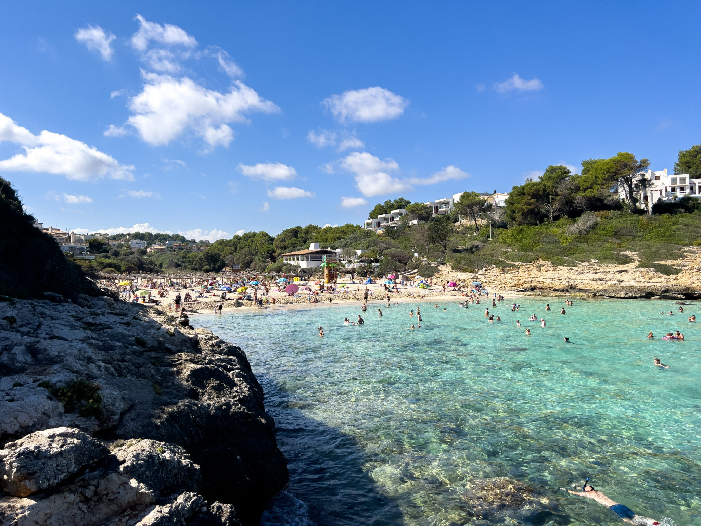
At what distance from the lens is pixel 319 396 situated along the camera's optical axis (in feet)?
41.7

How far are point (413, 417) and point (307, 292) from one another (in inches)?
1489

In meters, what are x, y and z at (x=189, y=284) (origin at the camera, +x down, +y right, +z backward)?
(3.34, -25.17, -57.62)

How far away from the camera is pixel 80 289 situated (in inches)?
643

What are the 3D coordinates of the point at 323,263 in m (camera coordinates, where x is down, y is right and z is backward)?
(0.15, -4.57, -62.91)

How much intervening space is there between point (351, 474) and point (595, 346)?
17.7 metres

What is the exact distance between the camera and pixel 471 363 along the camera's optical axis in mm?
16672

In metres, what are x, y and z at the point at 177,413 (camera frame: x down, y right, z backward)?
(2.40, -2.76, -5.90)

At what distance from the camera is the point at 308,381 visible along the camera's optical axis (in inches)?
564

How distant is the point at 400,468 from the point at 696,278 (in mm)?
46020

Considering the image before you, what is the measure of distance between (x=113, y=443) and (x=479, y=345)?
18.7 metres

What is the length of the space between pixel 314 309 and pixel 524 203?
46011 millimetres

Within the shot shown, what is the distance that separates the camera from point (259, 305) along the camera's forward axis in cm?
3812

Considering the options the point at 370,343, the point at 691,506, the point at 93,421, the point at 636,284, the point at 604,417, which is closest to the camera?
the point at 93,421

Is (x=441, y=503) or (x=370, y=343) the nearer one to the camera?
(x=441, y=503)

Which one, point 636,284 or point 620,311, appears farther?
point 636,284

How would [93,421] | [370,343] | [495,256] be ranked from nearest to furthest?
[93,421] → [370,343] → [495,256]

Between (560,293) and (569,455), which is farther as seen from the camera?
(560,293)

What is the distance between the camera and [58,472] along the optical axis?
12.4 ft

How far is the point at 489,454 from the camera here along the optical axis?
8711 mm

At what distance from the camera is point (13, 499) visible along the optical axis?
3.62 metres

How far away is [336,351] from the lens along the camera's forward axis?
19.2m

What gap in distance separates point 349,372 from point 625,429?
9.21 metres
